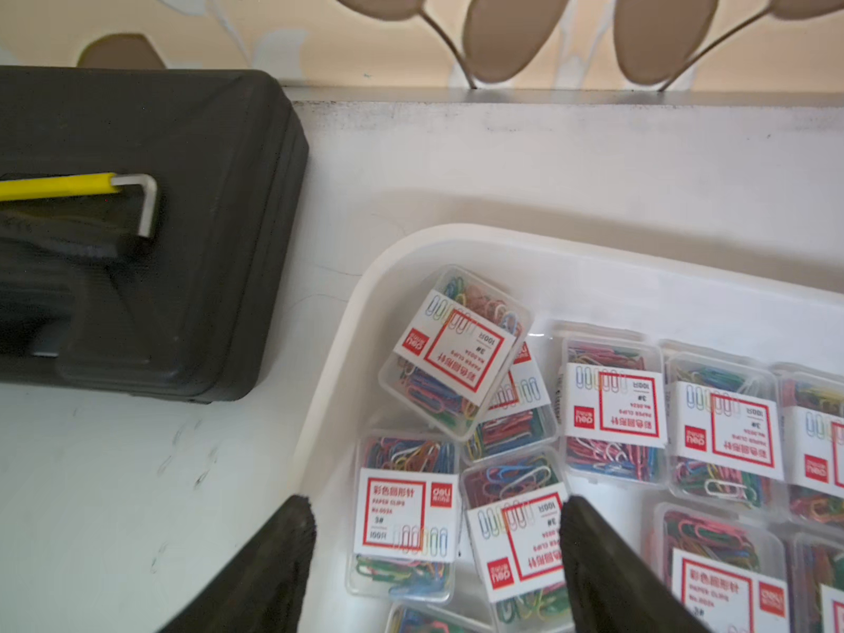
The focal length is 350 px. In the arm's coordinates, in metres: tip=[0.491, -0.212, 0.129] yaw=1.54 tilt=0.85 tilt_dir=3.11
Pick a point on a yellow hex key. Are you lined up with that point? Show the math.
Yellow hex key: pixel (41, 186)
Where the gripper would land if it went straight down: (436, 495)
Offset right in the picture ≈ -0.205 m
Offset up in the picture ≈ 0.137 m
Picture right, in the arm's axes = (cos(yaw), sin(yaw)) = (cos(1.54), sin(1.54)) = (0.031, 1.000)
Picture up, in the arm's axes = (-sin(yaw), cos(yaw)) = (-1.000, 0.031)
Move = offset right × picture right + offset up × picture up = -0.205 × (0.031, 1.000) + 0.137 × (-1.000, 0.031) = (-0.143, -0.201) m
Goal = tip + move = (0.491, -0.212) + (-0.143, -0.201) = (0.348, -0.413) m
Distance to move = √((-0.143)² + (-0.201)²) = 0.247 m
Lined up (within 0.02 m)? 0.247 ≥ 0.02, so no
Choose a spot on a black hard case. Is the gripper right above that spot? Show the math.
Black hard case: pixel (218, 232)
Where the gripper would land if it went straight down: (436, 495)
Offset right in the picture ≈ -0.113 m
Offset up in the picture ≈ 0.116 m
Picture right, in the arm's axes = (cos(yaw), sin(yaw)) = (cos(1.54), sin(1.54)) = (0.031, 1.000)
Picture up, in the arm's axes = (-sin(yaw), cos(yaw)) = (-1.000, 0.031)
Move = offset right × picture right + offset up × picture up = -0.113 × (0.031, 1.000) + 0.116 × (-1.000, 0.031) = (-0.120, -0.109) m
Goal = tip + move = (0.491, -0.212) + (-0.120, -0.109) = (0.371, -0.321) m
Distance to move = √((-0.120)² + (-0.109)²) = 0.162 m
Lined up (within 0.02 m)? 0.162 ≥ 0.02, so no
